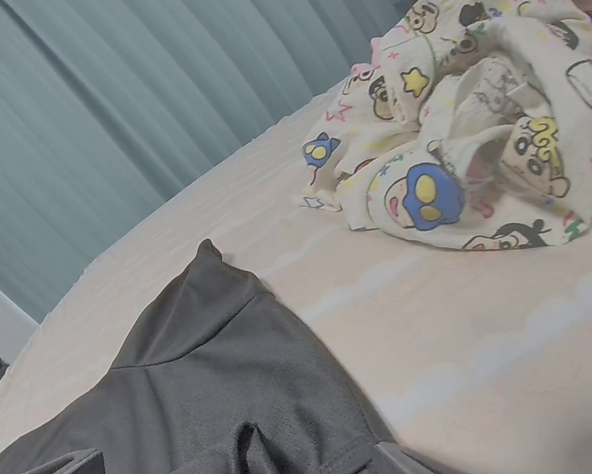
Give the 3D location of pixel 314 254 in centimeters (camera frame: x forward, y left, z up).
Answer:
(23.3, -1.4, -1.3)

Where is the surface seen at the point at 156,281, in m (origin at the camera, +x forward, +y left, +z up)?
(0.394, 0.201, -0.059)

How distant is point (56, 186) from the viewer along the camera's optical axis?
1384 millimetres

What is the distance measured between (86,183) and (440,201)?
1.772 m

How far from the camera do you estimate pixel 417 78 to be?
213 mm

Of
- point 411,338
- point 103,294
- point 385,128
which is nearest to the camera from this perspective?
point 411,338

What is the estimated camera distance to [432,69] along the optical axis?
0.688 ft

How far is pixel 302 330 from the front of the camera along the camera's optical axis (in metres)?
0.161

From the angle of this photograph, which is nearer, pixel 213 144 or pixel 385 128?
pixel 385 128

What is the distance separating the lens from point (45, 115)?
47.60 inches

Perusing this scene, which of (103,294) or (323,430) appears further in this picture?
(103,294)

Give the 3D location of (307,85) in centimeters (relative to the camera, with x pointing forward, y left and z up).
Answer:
(142.2, -7.8, 73.2)

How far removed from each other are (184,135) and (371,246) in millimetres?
1441

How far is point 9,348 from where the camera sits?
147.7cm

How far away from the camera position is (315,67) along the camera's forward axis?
4.588 feet

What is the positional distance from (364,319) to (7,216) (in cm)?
228.4

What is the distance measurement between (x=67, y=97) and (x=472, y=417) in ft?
5.986

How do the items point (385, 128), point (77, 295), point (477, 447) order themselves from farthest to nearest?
1. point (77, 295)
2. point (385, 128)
3. point (477, 447)

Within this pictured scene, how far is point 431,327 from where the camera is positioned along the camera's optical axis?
0.133 m

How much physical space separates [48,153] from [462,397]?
6.346 ft

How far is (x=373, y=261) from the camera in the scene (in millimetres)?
191

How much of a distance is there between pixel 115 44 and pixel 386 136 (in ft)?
5.086

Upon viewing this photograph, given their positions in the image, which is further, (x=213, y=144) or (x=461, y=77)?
(x=213, y=144)
